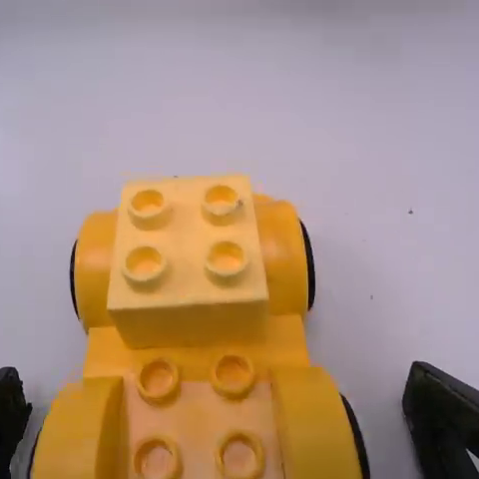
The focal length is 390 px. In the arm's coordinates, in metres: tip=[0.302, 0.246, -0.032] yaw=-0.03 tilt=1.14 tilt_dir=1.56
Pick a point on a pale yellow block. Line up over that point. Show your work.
Pale yellow block: pixel (83, 439)
Going straight down, the gripper lands at: (214, 387)
Gap right in the picture ≈ -0.024 m
Gap up in the picture ≈ -0.017 m
Picture right, in the arm's axes = (cos(yaw), sin(yaw)) = (cos(-0.03), sin(-0.03)) = (1.000, -0.030)
Picture up, in the arm's axes = (-sin(yaw), cos(yaw)) = (0.030, 1.000)
Move = gap right × picture right + gap up × picture up = -0.024 × (1.000, -0.030) + (-0.017) × (0.030, 1.000) = (-0.025, -0.016) m
Goal = tip + move = (0.302, 0.246) + (-0.025, -0.016) = (0.277, 0.230) m
Length of the move = √((-0.025)² + (-0.016)²) = 0.030 m
Already lined up (within 0.02 m)? 0.030 ≥ 0.02, so no
